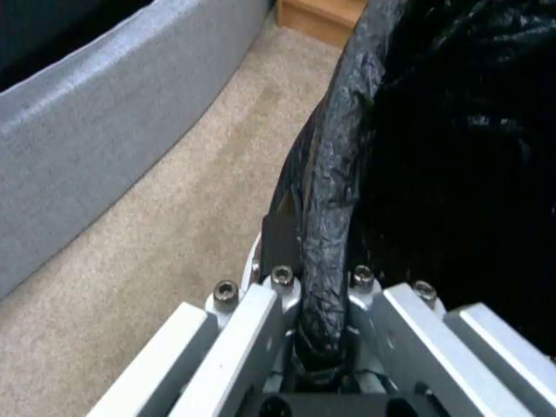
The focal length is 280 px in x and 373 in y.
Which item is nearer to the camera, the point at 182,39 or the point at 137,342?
the point at 137,342

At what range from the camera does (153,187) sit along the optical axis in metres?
0.512

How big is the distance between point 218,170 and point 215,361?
1.587 ft

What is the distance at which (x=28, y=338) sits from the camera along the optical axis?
0.383 meters

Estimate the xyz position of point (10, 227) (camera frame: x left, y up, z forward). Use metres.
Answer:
(0.359, -0.019, 0.373)

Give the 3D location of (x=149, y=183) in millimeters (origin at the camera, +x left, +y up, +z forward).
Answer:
(238, 35, 515)

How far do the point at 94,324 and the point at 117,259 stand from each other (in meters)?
0.078

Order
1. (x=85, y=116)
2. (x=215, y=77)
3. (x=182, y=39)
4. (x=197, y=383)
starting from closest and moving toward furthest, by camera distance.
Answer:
(x=197, y=383)
(x=85, y=116)
(x=182, y=39)
(x=215, y=77)

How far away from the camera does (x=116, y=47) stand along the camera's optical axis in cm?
40.5

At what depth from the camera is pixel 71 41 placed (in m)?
0.382

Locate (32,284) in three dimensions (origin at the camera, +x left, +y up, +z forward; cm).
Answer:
(37.1, -8.5, 41.8)

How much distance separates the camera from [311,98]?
2.120 feet

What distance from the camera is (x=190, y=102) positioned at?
0.551 meters

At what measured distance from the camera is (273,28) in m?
0.775

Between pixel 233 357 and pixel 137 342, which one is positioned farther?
pixel 137 342

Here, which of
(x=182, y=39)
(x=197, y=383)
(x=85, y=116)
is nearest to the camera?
(x=197, y=383)

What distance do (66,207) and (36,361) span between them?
16.2cm

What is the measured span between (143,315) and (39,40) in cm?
30.1

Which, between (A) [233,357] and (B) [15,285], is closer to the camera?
(A) [233,357]

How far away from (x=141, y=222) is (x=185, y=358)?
45.3cm

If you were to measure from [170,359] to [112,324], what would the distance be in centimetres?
39.9

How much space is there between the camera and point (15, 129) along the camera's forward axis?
33.5 centimetres

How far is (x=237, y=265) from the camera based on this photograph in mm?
449
